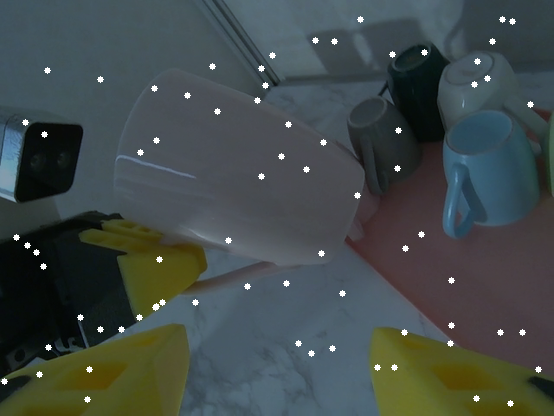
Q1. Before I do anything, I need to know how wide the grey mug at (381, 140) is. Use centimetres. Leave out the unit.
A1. 7.7

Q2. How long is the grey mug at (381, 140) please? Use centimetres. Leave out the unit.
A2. 11.6

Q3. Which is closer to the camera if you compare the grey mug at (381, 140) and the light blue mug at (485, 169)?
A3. light blue mug

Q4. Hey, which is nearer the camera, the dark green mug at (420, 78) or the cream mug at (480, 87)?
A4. cream mug

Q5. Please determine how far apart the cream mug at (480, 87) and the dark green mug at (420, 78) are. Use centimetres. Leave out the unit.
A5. 8.0

